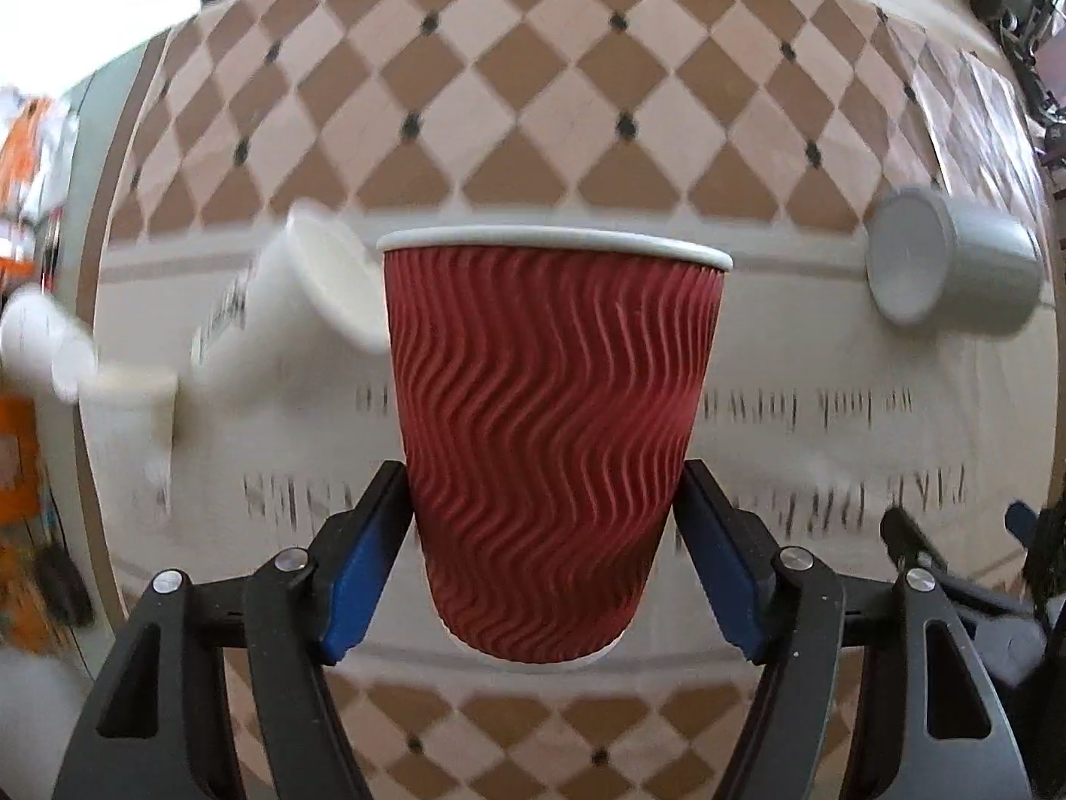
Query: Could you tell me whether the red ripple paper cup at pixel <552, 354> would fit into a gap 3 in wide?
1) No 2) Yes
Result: 2
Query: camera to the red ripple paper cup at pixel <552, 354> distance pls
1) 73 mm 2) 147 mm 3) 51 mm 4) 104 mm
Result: 1
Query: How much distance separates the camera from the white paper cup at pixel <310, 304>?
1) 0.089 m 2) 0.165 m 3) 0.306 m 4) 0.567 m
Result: 2
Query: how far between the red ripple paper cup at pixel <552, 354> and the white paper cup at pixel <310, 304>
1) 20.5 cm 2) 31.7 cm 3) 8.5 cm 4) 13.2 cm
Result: 4
